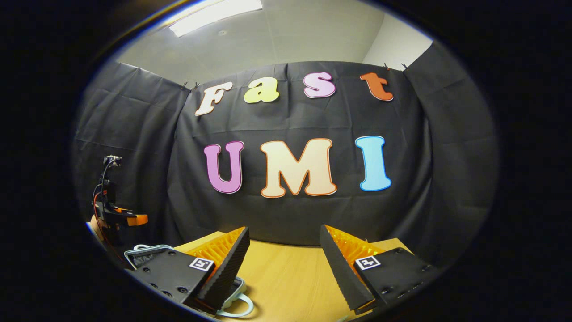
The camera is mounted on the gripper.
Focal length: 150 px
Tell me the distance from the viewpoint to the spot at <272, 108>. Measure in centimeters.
77.5cm
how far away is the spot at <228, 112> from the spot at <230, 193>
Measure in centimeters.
57.4cm
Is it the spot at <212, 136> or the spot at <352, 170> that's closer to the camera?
the spot at <352, 170>
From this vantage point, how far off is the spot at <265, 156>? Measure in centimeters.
71.9cm
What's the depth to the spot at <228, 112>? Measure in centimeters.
81.2cm
